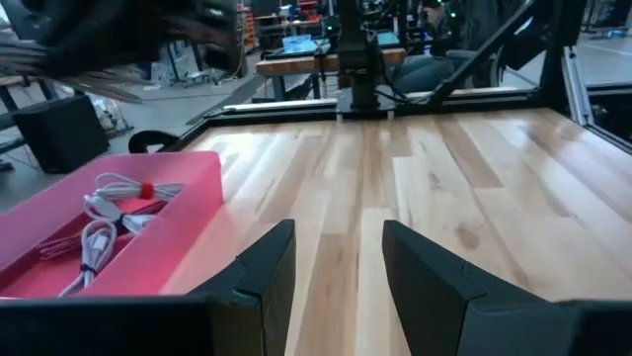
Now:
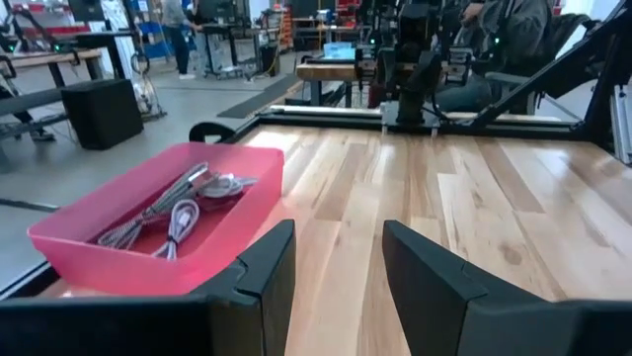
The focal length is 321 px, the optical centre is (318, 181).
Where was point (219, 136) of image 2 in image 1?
[162, 145]
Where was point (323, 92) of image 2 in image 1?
[288, 87]
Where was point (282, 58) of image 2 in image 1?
[249, 59]
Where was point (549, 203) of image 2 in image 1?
[508, 175]
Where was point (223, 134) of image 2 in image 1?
[166, 142]
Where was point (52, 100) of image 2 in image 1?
[4, 126]
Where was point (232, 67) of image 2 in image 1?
[198, 73]
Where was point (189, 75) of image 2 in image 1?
[154, 86]
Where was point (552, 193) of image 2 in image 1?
[511, 164]
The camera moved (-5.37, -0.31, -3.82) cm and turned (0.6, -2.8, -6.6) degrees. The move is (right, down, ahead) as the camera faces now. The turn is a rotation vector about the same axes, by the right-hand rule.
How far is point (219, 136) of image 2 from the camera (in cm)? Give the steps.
Same point in image 1: (162, 145)
Lens distortion: small
With the camera's turn undone = (162, 145) rotated by (-0.6, 2.8, 6.6) degrees = (186, 133)
Shift in x = 186 - 219 = -33 px
Pixels from centre = 186 - 318 = -132 px
Depth = (focal length * move right - pixels from centre * move ahead) / shift = (321 * (-5.37) - (-132) * (-3.82)) / (-33) = (-1723.77 - 504.24) / (-33) = -2228.01 / (-33) = 67.5 cm
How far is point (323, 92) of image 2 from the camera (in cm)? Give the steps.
Same point in image 1: (288, 87)
Lens distortion: small
With the camera's turn undone = (288, 87) rotated by (-0.6, 2.8, 6.6) degrees = (315, 89)
Shift in x = 315 - 323 = -8 px, too small to triangulate
Estimated depth: about 180.7 cm
